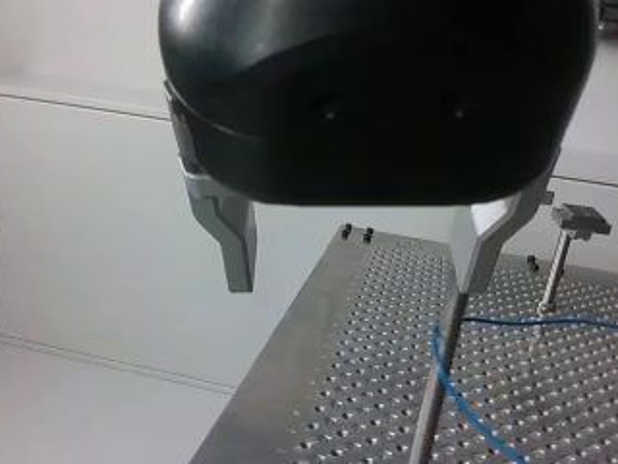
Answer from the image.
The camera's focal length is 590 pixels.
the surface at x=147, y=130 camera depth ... 1.33 m
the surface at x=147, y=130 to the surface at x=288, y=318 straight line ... 0.91 m
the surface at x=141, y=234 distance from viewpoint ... 1.42 m
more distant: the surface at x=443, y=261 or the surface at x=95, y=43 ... the surface at x=95, y=43
